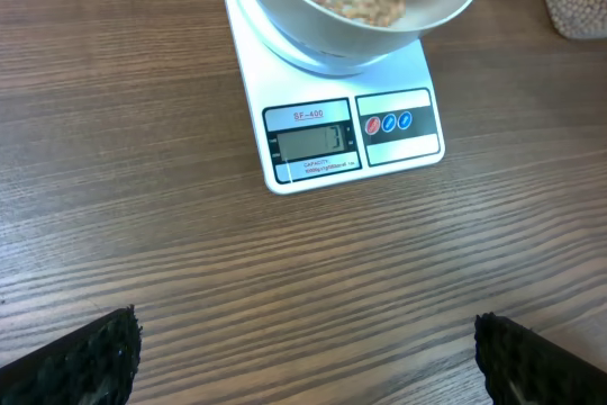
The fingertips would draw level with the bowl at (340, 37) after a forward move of 6.3 inches.
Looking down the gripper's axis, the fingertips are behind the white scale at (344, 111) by 8.1 inches.
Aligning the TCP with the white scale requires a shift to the right.
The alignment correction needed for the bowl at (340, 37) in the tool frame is 0.5 inches right and 2.6 inches up.
